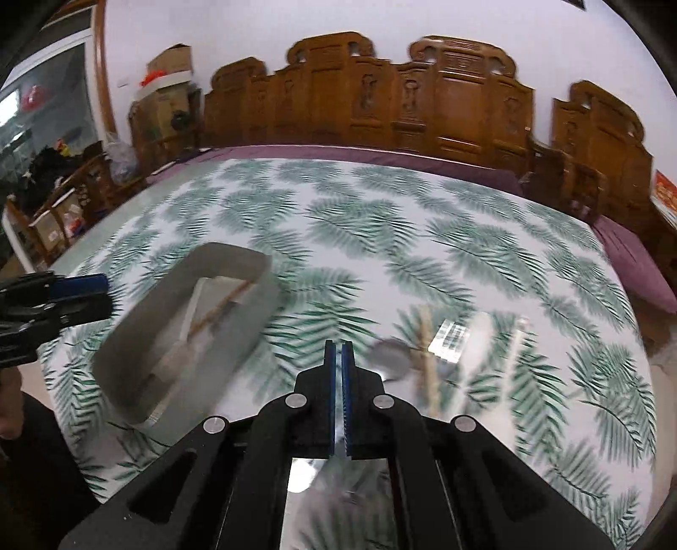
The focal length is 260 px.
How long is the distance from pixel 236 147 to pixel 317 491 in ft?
5.914

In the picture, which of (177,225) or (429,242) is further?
(177,225)

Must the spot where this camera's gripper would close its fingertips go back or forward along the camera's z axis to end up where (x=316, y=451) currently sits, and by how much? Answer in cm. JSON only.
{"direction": "back", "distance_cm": 6.3}

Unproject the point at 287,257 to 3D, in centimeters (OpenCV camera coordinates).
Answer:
(-6.6, -3.8, 34.5)

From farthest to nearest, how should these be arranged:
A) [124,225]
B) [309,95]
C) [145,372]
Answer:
[309,95] > [124,225] > [145,372]

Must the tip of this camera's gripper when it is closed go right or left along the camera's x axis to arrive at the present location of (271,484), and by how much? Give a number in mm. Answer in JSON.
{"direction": "left", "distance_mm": 17}

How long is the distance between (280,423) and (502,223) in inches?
18.94

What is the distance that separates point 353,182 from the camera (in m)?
0.531

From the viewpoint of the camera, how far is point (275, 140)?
137.5 cm

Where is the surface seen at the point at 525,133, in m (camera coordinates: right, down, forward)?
(0.854, -0.686, 0.796)

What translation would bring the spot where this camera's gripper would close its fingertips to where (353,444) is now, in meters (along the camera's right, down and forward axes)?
(0.004, 0.010, -0.063)

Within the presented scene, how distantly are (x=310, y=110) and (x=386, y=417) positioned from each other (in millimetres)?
1522

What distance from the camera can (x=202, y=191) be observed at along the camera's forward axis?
0.582 m

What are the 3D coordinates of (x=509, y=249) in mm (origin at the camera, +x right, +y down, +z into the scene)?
(267, -55, 339)

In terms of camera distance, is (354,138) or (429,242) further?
(354,138)

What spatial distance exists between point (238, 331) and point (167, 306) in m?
0.123

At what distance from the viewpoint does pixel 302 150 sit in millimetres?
1175

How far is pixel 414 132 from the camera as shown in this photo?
104.3cm

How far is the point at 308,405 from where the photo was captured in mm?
77

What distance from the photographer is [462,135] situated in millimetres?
950

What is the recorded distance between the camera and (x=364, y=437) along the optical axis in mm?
68

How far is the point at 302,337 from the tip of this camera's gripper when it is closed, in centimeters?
12.7

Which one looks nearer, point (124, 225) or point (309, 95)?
point (124, 225)

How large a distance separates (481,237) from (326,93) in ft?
4.096

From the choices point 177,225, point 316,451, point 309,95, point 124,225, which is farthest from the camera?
point 309,95

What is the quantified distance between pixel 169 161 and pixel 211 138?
0.368 m

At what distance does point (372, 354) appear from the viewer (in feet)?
0.760
